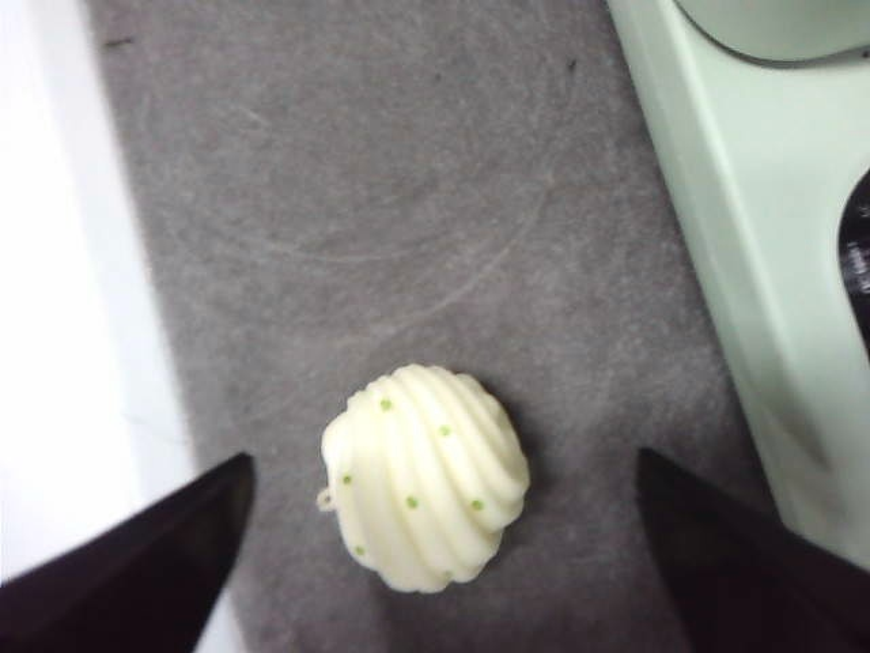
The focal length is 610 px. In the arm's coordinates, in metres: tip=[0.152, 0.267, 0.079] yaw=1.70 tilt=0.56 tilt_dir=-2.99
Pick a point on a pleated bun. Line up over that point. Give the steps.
Pleated bun: at (427, 479)
Going straight down, the gripper lands at: (450, 465)
Error right in the picture ≈ -0.005 m
Error up in the picture ≈ -0.003 m
Picture right, in the arm's axes = (cos(yaw), sin(yaw)) = (cos(1.70), sin(1.70)) = (-0.129, 0.992)
Picture up, in the arm's axes = (-sin(yaw), cos(yaw)) = (-0.992, -0.129)
Move = error right × picture right + error up × picture up = -0.005 × (-0.129, 0.992) + (-0.003) × (-0.992, -0.129) = (0.004, -0.005) m
Target = tip + move = (0.152, 0.267) + (0.004, -0.005) = (0.156, 0.262) m
Length of the move = √(0.004² + (-0.005)²) = 0.006 m
Lined up to begin with (within 0.02 m)? 0.006 < 0.02, so yes
